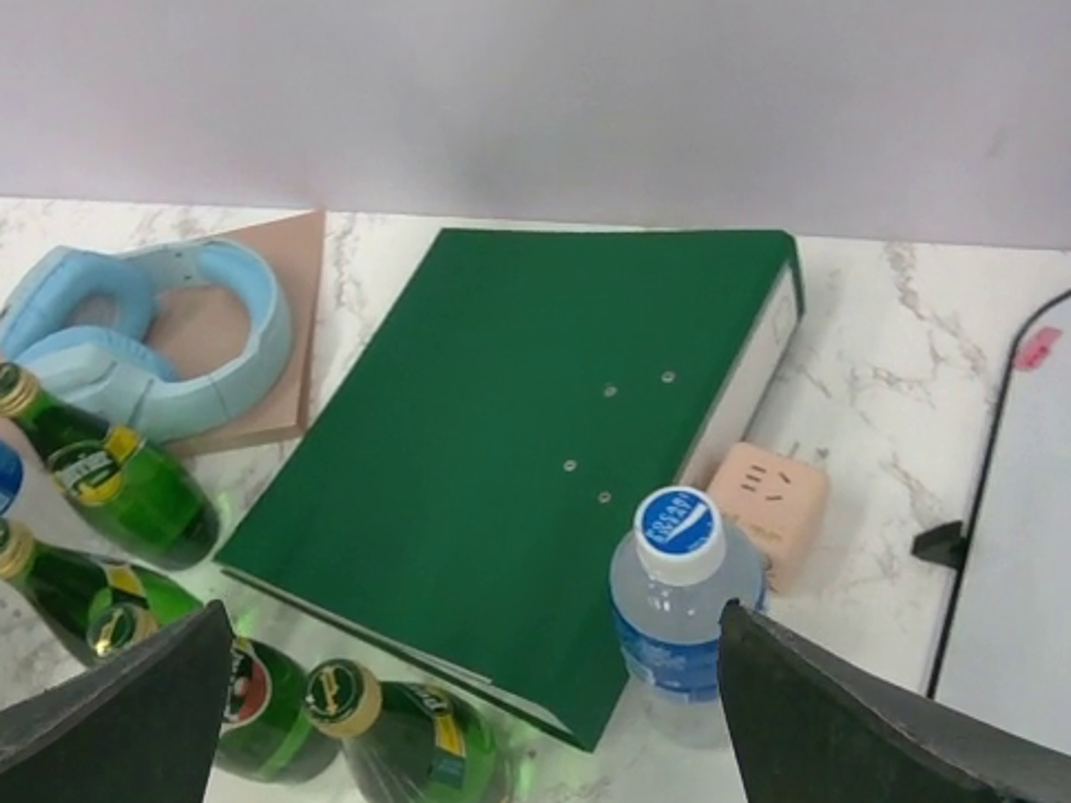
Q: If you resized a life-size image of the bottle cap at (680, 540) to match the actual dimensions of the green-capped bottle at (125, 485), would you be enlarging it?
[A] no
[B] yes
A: B
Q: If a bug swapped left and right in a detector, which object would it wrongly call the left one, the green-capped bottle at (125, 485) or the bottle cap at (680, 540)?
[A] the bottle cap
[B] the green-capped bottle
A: A
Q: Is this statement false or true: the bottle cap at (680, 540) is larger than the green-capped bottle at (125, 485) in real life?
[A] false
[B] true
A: A
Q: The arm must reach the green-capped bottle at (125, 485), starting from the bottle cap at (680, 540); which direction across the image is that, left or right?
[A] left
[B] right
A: A
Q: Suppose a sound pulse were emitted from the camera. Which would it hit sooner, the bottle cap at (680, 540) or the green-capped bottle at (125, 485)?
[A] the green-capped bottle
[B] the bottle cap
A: B
